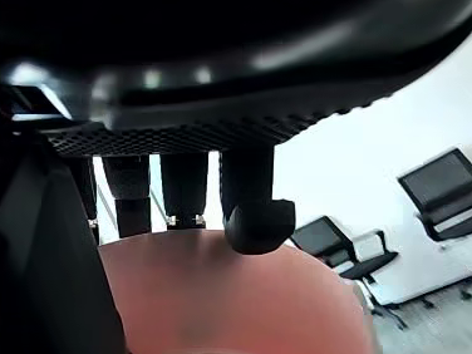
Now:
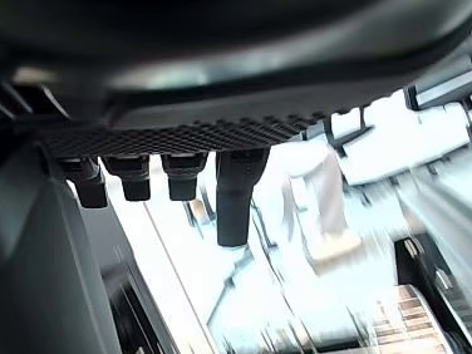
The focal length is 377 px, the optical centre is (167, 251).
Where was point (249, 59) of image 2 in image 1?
on the gripper
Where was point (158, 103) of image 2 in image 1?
on the gripper
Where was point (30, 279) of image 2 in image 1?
on the gripper
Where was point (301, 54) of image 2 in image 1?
on the gripper
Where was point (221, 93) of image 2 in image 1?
on the gripper
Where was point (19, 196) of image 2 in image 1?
on the gripper
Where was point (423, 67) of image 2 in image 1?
on the gripper
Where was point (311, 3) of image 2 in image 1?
on the gripper
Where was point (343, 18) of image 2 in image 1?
on the gripper
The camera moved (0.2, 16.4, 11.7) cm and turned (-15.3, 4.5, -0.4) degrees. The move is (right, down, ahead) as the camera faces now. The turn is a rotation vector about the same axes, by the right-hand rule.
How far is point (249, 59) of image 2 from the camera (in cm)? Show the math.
In image 1: it moves with the camera, so can't triangulate
Estimated depth ≈ 4.8 cm
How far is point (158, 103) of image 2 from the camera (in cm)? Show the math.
In image 1: it moves with the camera, so can't triangulate
Estimated depth ≈ 5.4 cm
